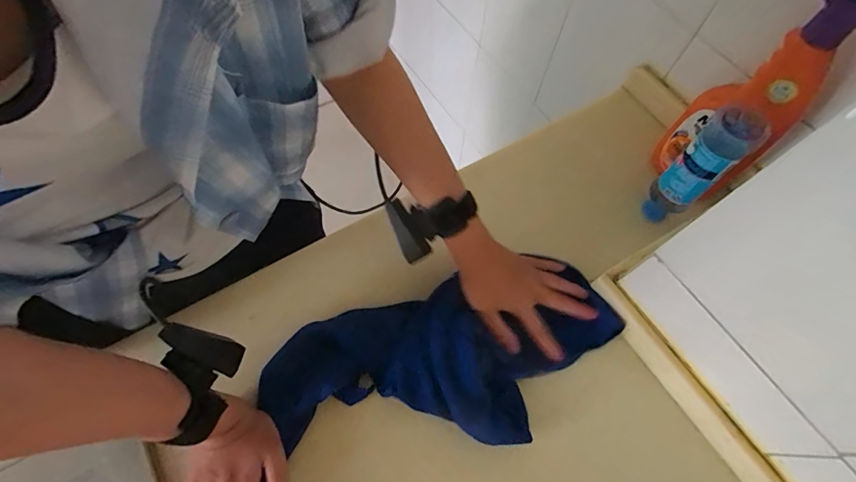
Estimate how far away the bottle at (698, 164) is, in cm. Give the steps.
Opposite edges: (642, 213), (756, 114)
Real size: about 16.5 cm
Apparent size = sqrt((756 - 642)^2 + (213 - 114)^2) = 151 px
Focal length: about 410 px
Depth = focal length * real size / apparent size = 410 * 16.5 / 151 = 44.8 cm
